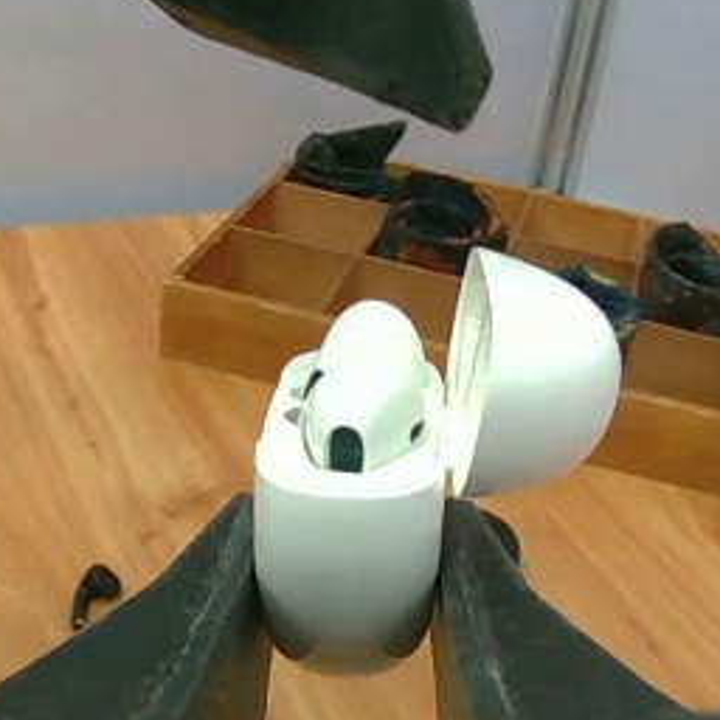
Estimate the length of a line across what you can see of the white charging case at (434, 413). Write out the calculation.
True size: about 4.7 cm
Edges: (265, 601), (555, 279)
Size in pixels = sqrt((555 - 265)^2 + (601 - 279)^2) = 433 px
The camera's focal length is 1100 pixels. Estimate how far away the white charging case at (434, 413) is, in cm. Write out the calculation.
Distance = focal length * true size / size in pixels = 1100 * 4.7 / 433 = 11.9 cm
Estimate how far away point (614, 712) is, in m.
0.078
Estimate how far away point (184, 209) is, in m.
0.833
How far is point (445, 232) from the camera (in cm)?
71.0
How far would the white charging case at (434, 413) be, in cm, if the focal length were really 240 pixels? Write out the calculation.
Distance = focal length * true size / size in pixels = 240 * 4.7 / 433 = 2.6 cm
